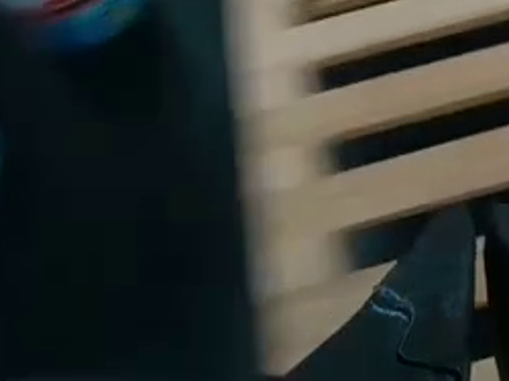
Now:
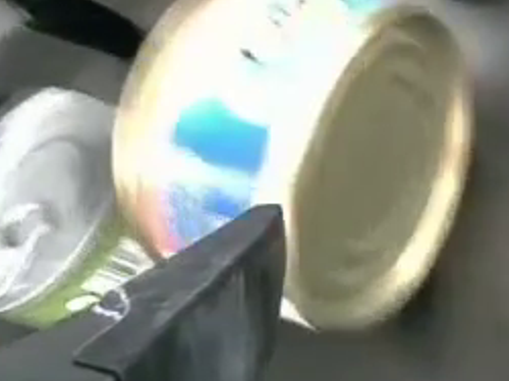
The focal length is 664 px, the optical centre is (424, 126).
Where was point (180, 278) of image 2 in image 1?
on the gripper
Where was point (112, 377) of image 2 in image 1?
on the gripper
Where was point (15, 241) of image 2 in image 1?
out of view
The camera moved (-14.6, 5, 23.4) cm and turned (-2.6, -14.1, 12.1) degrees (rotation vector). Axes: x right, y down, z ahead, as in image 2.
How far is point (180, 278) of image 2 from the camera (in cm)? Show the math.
Match in image 1: it moves with the camera, so can't triangulate
Depth by eye ≈ 7.8 cm
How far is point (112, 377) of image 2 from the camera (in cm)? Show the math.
Match in image 1: it moves with the camera, so can't triangulate
Depth by eye ≈ 5.8 cm
